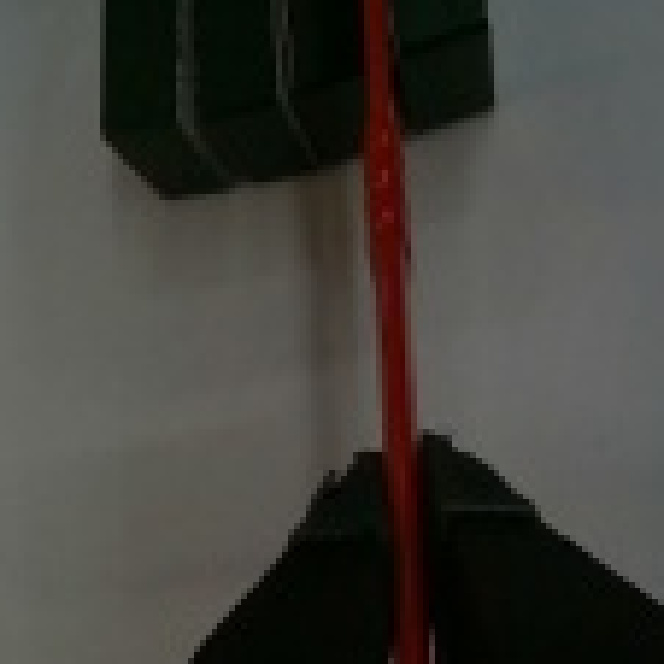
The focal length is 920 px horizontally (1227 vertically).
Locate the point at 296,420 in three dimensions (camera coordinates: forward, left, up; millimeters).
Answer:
(236, 9, -17)

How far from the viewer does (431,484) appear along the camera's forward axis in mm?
121

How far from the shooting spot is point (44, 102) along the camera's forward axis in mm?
270

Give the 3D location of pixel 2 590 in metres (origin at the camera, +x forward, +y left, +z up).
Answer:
(0.249, 0.090, -0.053)

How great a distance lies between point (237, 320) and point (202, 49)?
5.4 centimetres

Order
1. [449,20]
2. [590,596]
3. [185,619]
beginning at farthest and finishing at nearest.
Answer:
1. [185,619]
2. [449,20]
3. [590,596]

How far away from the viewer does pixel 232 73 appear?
0.214 metres

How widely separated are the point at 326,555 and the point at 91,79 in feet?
0.625

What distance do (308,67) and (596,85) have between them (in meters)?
0.074

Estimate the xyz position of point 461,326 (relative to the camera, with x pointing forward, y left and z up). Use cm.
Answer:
(22.9, -3.2, 0.1)

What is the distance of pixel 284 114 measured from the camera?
21.5cm

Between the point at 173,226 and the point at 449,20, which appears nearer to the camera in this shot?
the point at 449,20

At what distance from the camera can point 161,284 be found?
0.252 metres

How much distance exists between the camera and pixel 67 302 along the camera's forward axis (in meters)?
0.258

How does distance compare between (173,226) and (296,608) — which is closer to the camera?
(296,608)

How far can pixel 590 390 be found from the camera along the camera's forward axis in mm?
219

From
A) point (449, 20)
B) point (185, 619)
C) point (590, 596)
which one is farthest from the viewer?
point (185, 619)

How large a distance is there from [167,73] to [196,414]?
2.60 inches

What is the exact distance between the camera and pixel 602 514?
0.700 ft

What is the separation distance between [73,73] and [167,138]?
6.3cm

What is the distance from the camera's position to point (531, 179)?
0.757 feet

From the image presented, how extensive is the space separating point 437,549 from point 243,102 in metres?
0.125
